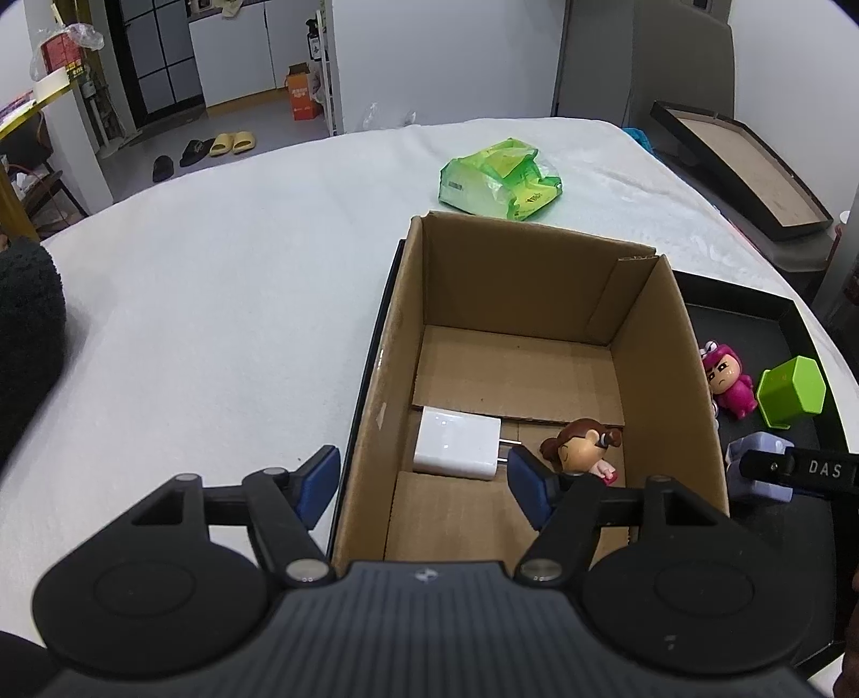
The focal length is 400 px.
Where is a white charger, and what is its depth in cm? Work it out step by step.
Position in the image: (458, 450)
Endpoints: (418, 438), (498, 451)
Apparent span = √((498 − 418)² + (451 − 438)²) = 81 px
True span ≈ 4.4 cm
Depth = focal length × true span / apparent span = 400 × 4.4 / 81 = 21.7 cm
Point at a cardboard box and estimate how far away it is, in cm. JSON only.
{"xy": [671, 376], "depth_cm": 17.8}
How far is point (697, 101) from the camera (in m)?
0.606
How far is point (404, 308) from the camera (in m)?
0.186
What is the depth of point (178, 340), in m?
0.294
